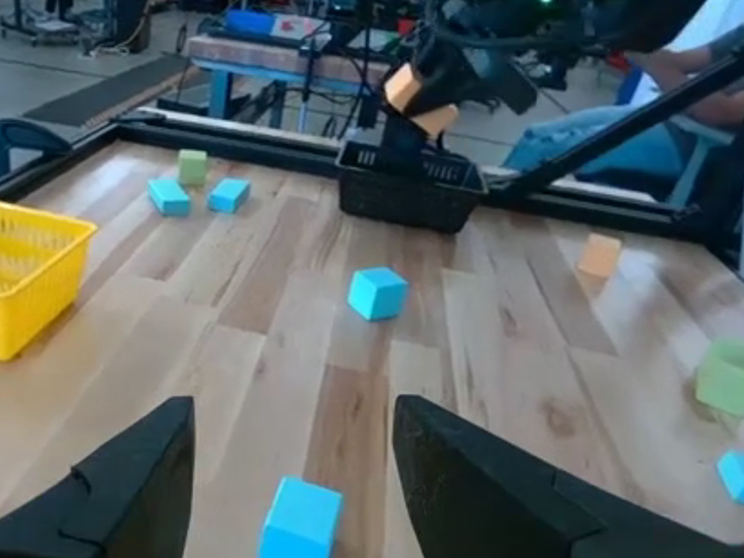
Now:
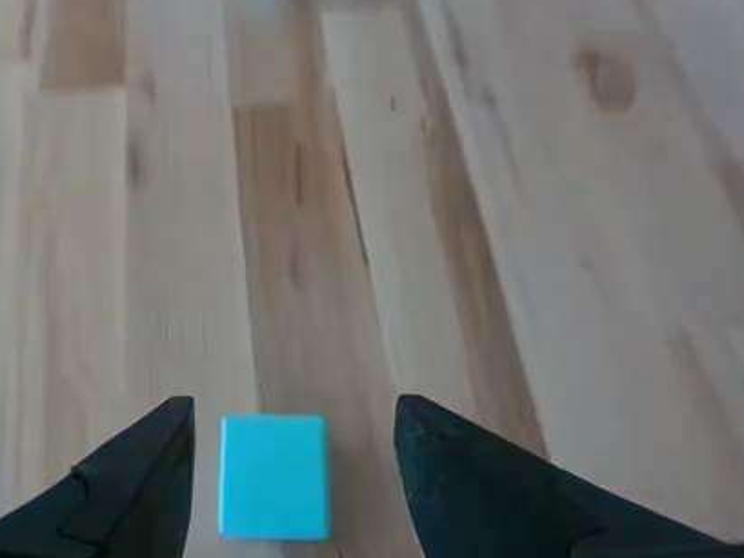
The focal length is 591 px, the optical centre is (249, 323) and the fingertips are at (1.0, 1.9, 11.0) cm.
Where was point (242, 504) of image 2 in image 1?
[275, 545]
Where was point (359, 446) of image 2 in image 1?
[354, 549]
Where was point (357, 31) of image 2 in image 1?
[411, 353]
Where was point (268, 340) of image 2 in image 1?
[312, 478]
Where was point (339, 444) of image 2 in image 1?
[341, 544]
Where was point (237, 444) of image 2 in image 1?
[287, 492]
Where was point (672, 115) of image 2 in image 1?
[596, 449]
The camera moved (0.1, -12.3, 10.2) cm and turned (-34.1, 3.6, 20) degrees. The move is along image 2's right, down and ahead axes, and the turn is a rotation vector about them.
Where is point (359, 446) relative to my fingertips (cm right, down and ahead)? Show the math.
Same point in image 1: (354, 549)
Lens distortion: small
Corrected for the turn = (354, 549) rotated by (34.1, -3.6, -20) degrees = (321, 150)
Parallax in y = 150 - 446 = -296 px
Pixels from centre = 150 - 323 = -173 px
Depth = (focal length * move down - pixels from centre * move ahead) / parallax = (591 * (-12.3) - (-173) * 10.2) / (-296) = (-7269.3 - (-1764.6)) / (-296) = -5504.7 / (-296) = 18.6 cm
Right of the camera = (x - centre x) * depth / focal length = (359 - 249) * 18.6 / 591 = 3.5 cm
Down from the camera = (y - centre y) * depth / focal length = (446 - 323) * 18.6 / 591 = 3.9 cm
From the fingertips = (right, down, depth) - fingertips = (3.5, 3.9, 18.6) - (1.0, 1.9, 11.0) = (2.5, 2.0, 7.6) cm
Between the fingers? no
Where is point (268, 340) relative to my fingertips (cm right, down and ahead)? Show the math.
Same point in image 1: (312, 478)
Lens distortion: small
Corrected for the turn = (312, 478) rotated by (34.1, -3.6, -20) degrees = (262, 96)
Parallax in y = 96 - 340 = -244 px
Pixels from centre = 96 - 323 = -227 px
Depth = (focal length * move down - pixels from centre * move ahead) / parallax = (591 * (-12.3) - (-227) * 10.2) / (-244) = (-7269.3 - (-2315.4)) / (-244) = -4953.9 / (-244) = 20.3 cm
Right of the camera = (x - centre x) * depth / focal length = (268 - 249) * 20.3 / 591 = 0.7 cm
Down from the camera = (y - centre y) * depth / focal length = (340 - 323) * 20.3 / 591 = 0.6 cm
From the fingertips = (right, down, depth) - fingertips = (0.7, 0.6, 20.3) - (1.0, 1.9, 11.0) = (-0.3, -1.3, 9.3) cm
Between the fingers? no
